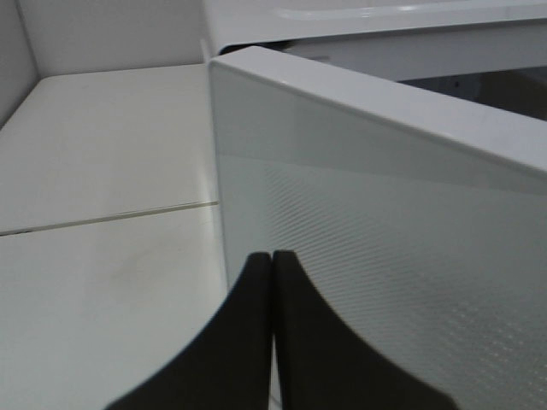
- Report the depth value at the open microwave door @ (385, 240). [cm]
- 17.5 centimetres
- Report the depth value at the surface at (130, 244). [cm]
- 50.9 centimetres
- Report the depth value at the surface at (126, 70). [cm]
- 108.8 centimetres
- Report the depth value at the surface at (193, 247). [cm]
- 49.8 centimetres
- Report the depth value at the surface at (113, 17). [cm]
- 99.4 centimetres
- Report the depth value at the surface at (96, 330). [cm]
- 40.0 centimetres
